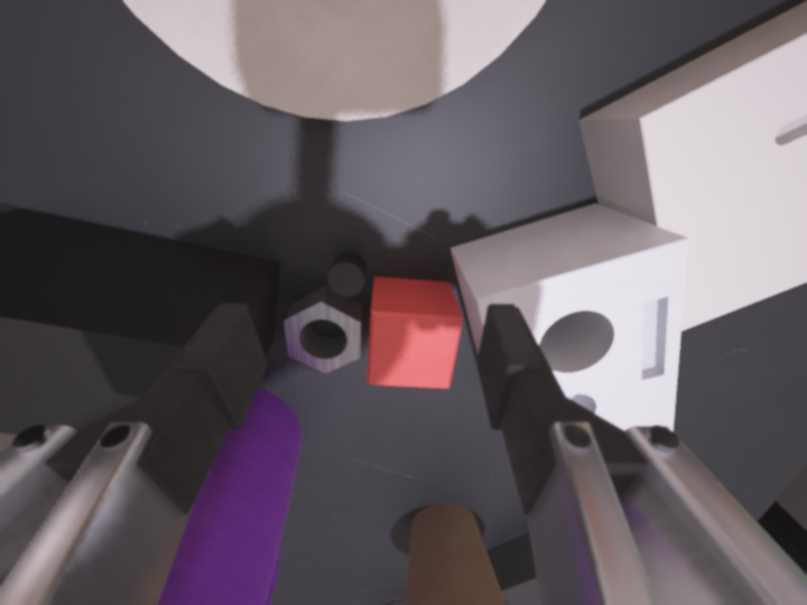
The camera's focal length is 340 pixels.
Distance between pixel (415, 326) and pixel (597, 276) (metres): 0.074
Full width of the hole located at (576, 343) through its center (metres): 0.030
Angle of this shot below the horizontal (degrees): 63
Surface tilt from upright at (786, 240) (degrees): 90
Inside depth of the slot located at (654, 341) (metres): 0.006
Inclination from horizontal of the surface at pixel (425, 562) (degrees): 82
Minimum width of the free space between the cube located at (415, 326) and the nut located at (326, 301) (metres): 0.005
